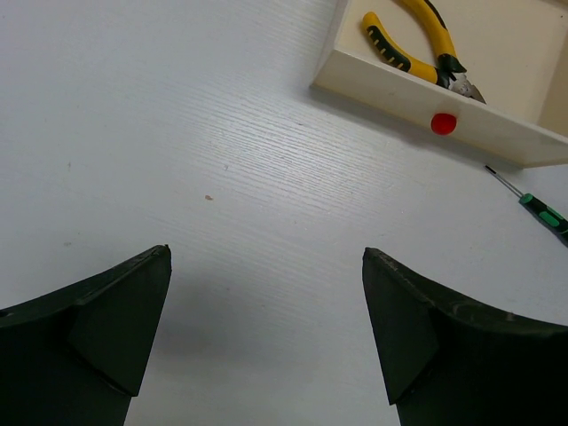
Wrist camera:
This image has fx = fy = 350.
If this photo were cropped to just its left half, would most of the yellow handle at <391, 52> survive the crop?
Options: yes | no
no
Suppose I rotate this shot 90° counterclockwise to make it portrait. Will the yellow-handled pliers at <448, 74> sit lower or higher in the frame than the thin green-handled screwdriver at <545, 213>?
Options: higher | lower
lower
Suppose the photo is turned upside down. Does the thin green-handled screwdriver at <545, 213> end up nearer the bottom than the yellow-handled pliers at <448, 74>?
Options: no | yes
no
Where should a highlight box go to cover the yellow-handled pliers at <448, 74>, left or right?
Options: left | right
right
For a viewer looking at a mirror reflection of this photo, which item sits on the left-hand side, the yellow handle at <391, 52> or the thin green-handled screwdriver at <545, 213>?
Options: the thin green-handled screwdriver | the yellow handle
the thin green-handled screwdriver
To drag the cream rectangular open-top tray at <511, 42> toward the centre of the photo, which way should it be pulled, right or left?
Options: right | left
left
